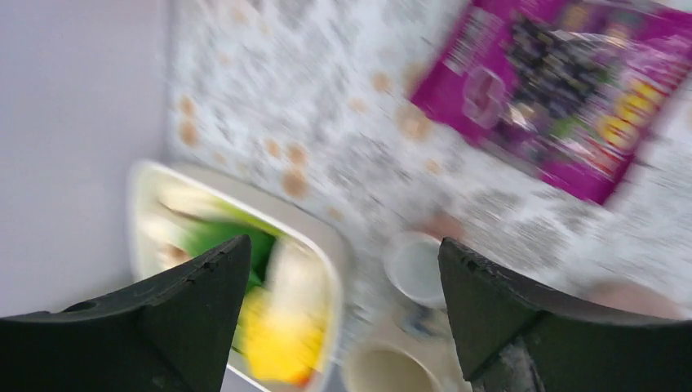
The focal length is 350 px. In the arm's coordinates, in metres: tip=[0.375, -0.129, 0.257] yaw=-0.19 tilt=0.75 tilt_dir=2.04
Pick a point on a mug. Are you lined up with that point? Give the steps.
Mug: pixel (419, 353)
Where the gripper would land if lowered vertically: (466, 155)
Error right in the image: about 0.003 m
Error up in the image: about -0.148 m
Image right, in the arm's axes = (cos(yaw), sin(yaw)) = (cos(-0.19), sin(-0.19)) = (0.982, -0.189)
Image up, in the arm's axes = (-sin(yaw), cos(yaw)) = (0.189, 0.982)
Move = error right * image right + error up * image up = 0.003 * (0.982, -0.189) + (-0.148) * (0.189, 0.982) = (-0.025, -0.146) m
Goal = tip + move = (0.375, -0.129) + (-0.025, -0.146) = (0.350, -0.275) m
Distance to move = sqrt((-0.025)^2 + (-0.146)^2) = 0.148 m
Lined up (within 0.02 m)? 0.148 >= 0.02, so no
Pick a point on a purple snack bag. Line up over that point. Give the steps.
Purple snack bag: pixel (558, 73)
Where the gripper would land if lowered vertically: (466, 155)
Error right in the image: about 0.070 m
Error up in the image: about 0.076 m
Image right, in the arm's axes = (cos(yaw), sin(yaw)) = (cos(-0.19), sin(-0.19)) = (0.982, -0.189)
Image up, in the arm's axes = (-sin(yaw), cos(yaw)) = (0.189, 0.982)
Move = error right * image right + error up * image up = 0.070 * (0.982, -0.189) + 0.076 * (0.189, 0.982) = (0.083, 0.061) m
Goal = tip + move = (0.375, -0.129) + (0.083, 0.061) = (0.458, -0.068) m
Distance to move = sqrt(0.083^2 + 0.061^2) = 0.103 m
Already lined up (within 0.02 m)? 0.103 >= 0.02, so no
